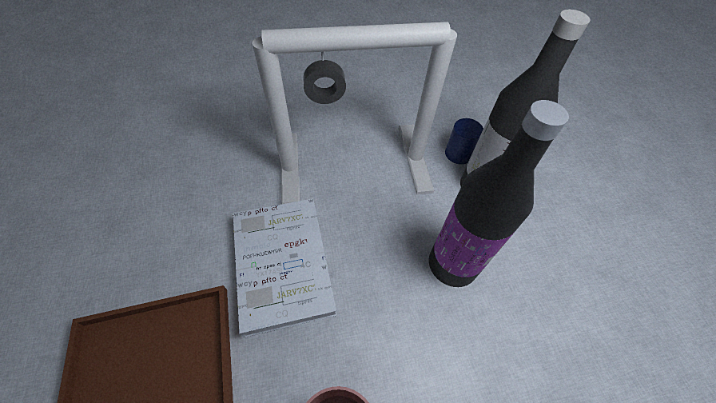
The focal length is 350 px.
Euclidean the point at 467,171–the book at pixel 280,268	34 centimetres.
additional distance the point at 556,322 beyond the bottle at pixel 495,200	14 centimetres.
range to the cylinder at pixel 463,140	59 centimetres.
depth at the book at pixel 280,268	49 centimetres.
